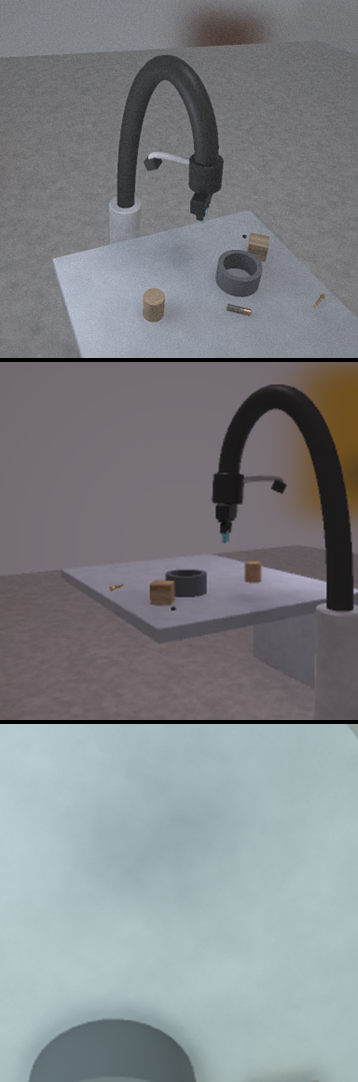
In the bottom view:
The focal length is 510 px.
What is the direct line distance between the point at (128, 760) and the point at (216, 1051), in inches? 7
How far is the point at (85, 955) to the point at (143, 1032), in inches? 2
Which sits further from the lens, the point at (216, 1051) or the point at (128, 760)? point at (216, 1051)
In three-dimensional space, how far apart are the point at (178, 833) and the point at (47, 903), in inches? 3
